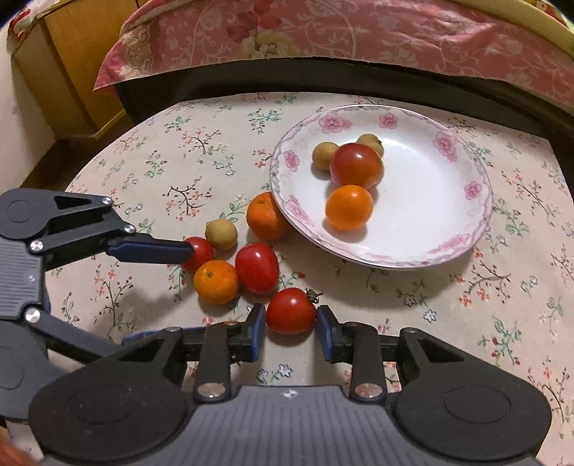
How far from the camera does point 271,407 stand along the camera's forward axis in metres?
0.05

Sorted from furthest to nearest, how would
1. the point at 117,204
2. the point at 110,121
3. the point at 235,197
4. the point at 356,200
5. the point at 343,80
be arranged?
the point at 110,121
the point at 343,80
the point at 117,204
the point at 235,197
the point at 356,200

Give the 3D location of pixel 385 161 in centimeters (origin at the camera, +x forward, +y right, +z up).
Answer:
(22.7, 8.8, 8.1)

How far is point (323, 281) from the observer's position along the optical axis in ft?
0.62

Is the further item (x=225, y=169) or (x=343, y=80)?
(x=343, y=80)

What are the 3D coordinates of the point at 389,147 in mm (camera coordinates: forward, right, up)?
(235, 96, 99)

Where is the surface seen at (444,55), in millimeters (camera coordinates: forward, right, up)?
(206, 175, 221)

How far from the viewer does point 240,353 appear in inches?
3.98

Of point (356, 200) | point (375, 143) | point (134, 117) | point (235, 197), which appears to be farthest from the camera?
point (134, 117)

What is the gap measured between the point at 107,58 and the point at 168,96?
178 mm

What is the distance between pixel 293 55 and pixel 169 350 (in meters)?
0.35

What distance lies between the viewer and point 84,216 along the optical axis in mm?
125

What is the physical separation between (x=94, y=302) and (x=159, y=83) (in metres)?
0.39

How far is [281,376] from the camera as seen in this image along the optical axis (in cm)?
15.8

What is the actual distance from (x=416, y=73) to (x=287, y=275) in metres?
0.28

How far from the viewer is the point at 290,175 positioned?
0.21 m

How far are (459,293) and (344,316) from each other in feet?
0.29

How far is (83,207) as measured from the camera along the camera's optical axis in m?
0.12

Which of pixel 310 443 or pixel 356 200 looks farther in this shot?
pixel 356 200

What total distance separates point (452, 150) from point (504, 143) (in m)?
0.12

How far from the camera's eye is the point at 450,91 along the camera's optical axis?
0.794ft

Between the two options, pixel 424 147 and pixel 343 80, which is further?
pixel 343 80

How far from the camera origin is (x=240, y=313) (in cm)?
18.3
